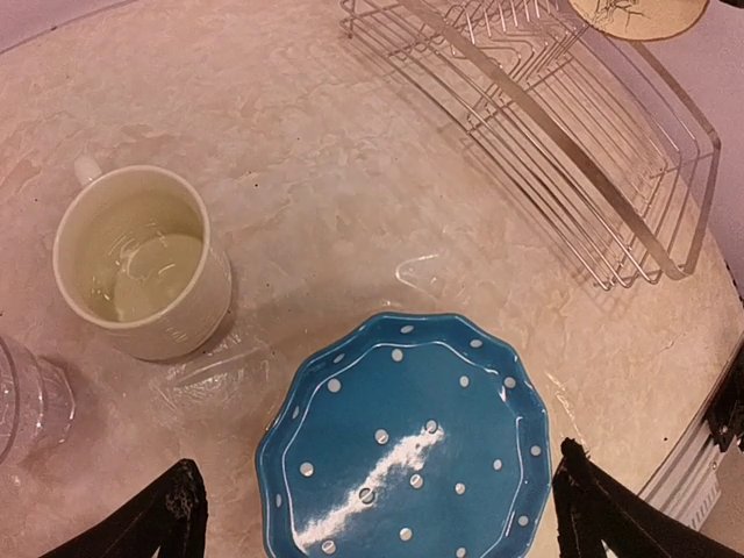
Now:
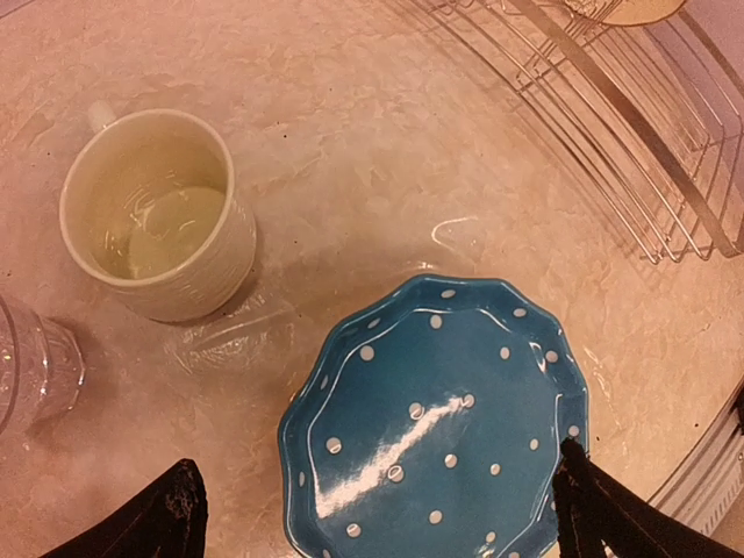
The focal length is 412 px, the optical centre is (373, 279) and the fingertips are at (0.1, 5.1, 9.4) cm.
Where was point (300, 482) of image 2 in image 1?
[277, 504]
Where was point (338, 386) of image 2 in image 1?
[309, 416]
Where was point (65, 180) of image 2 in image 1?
[57, 229]
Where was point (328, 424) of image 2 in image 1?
[300, 451]
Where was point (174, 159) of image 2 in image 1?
[155, 210]
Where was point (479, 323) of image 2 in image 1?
[438, 355]
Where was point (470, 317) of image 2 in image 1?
[429, 350]
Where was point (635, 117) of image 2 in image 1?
[579, 157]
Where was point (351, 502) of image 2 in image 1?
[325, 522]
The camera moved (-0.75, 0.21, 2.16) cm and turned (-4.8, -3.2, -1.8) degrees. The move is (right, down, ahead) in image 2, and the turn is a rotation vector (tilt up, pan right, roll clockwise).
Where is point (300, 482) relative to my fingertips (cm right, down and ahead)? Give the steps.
In image 1: (277, 504)
Lens distortion: too large to triangulate
Depth ≈ 17.0 cm
Right of the camera ≈ -3.3 cm
Down from the camera ≈ 9.3 cm
From the fingertips = (right, down, depth) - fingertips = (-3.3, 9.3, 17.0) - (0.1, 5.1, 9.4) = (-3.4, 4.2, 7.6) cm
Between the fingers? no
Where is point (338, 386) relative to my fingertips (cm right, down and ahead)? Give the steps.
In image 1: (309, 416)
Lens distortion: too large to triangulate
Depth ≈ 19.0 cm
Right of the camera ≈ -1.6 cm
Down from the camera ≈ 5.1 cm
From the fingertips = (right, down, depth) - fingertips = (-1.6, 5.1, 19.0) - (0.1, 5.1, 9.4) = (-1.7, 0.0, 9.6) cm
Between the fingers? no
